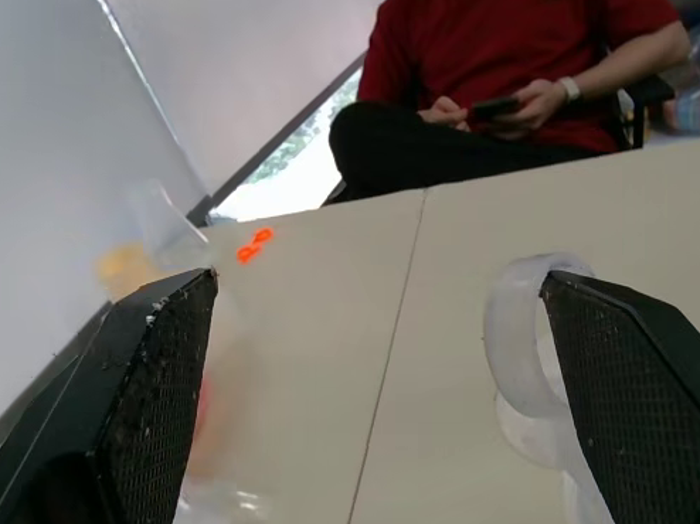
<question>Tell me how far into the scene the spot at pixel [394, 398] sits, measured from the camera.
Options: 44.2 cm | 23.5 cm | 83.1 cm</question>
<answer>44.2 cm</answer>
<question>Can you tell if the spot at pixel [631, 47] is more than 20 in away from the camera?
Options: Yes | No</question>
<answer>Yes</answer>
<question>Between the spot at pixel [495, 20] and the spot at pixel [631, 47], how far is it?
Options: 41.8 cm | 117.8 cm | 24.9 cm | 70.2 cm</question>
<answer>24.9 cm</answer>
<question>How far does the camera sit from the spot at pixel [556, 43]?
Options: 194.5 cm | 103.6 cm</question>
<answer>103.6 cm</answer>
